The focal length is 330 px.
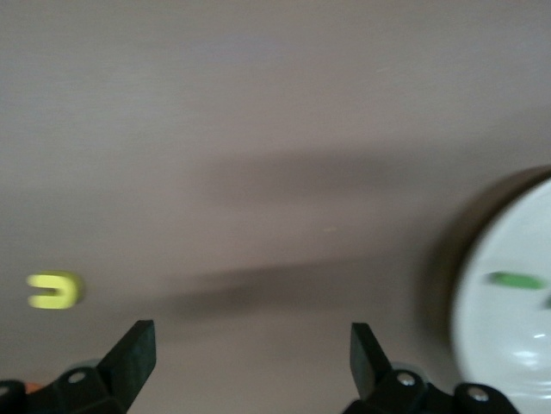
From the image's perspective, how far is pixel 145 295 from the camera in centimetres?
22.7

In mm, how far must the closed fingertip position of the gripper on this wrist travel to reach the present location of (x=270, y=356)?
94

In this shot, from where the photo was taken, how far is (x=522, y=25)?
206mm

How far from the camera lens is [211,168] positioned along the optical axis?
212 mm

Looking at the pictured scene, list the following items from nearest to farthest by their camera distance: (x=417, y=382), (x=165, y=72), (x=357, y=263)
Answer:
(x=417, y=382)
(x=165, y=72)
(x=357, y=263)

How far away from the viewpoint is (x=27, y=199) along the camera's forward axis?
208mm

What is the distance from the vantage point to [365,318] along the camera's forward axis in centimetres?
24.2

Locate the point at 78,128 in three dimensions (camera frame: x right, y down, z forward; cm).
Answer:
(-12.2, -4.8, 20.2)

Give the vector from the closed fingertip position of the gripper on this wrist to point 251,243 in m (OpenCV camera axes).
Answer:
(-0.007, -0.036, 0.061)

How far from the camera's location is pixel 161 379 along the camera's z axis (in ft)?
0.791

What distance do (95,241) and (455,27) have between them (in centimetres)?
26.6

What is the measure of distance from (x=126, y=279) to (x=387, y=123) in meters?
0.201

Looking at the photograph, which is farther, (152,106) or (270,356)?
(270,356)

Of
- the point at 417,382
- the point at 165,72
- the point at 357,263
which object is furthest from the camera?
the point at 357,263

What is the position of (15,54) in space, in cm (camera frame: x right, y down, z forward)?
(-15.1, -8.9, 19.1)

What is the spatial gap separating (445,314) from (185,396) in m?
0.202

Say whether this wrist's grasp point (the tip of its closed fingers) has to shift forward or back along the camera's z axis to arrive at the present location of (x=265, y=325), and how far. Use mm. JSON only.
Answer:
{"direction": "forward", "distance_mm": 74}

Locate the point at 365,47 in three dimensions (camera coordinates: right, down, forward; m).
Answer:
(0.054, -0.099, 0.203)

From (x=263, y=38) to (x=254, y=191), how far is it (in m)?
0.093

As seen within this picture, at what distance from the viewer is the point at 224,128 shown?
0.682 feet

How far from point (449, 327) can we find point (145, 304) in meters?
0.222

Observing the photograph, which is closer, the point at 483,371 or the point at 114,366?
the point at 114,366

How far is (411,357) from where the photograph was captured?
0.251 m

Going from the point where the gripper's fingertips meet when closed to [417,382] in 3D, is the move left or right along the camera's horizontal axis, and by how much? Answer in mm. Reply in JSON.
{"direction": "right", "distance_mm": 54}

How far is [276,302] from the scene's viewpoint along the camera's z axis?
23.5cm

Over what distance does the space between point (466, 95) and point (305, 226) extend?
0.440 feet

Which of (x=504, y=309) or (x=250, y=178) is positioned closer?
(x=250, y=178)
